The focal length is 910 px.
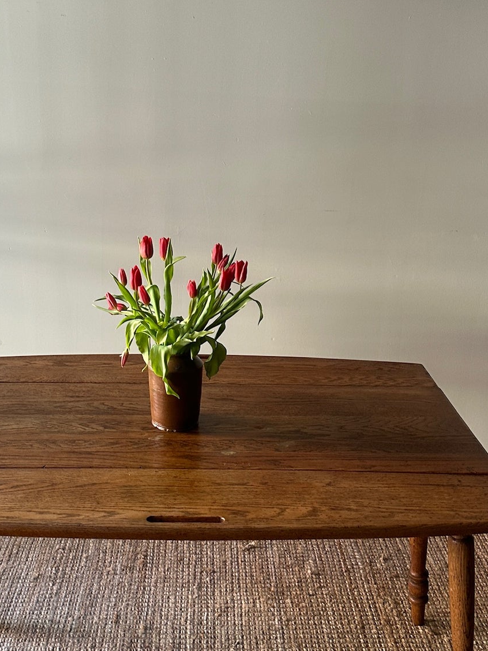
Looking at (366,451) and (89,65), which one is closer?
(366,451)

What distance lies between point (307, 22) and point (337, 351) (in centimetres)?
99

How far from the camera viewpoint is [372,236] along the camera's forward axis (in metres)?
2.80

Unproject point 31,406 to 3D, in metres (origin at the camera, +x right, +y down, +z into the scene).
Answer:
(-0.49, 0.19, 2.09)

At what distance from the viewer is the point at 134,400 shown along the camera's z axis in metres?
2.14

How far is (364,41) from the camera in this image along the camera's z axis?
2.63m

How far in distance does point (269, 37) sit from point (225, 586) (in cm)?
154

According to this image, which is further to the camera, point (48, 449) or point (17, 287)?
point (17, 287)

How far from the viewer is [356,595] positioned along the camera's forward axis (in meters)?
2.50

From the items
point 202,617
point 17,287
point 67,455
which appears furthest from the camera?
point 17,287

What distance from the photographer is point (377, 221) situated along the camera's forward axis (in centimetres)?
278

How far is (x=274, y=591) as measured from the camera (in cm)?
250

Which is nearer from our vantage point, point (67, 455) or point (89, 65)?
point (67, 455)

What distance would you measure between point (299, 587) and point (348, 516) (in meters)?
0.90

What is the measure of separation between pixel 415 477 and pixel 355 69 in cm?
131

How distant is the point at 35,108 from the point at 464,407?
1.62 m

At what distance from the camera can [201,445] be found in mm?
1943

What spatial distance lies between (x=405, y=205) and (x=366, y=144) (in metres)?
0.22

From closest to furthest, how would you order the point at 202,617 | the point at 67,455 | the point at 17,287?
1. the point at 67,455
2. the point at 202,617
3. the point at 17,287

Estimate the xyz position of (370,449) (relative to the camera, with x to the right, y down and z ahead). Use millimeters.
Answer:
(268, 262, 1964)

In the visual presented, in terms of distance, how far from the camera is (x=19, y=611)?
93.9 inches

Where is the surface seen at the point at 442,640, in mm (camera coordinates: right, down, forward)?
(492, 783, 2329)

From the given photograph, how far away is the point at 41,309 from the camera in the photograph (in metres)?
2.82
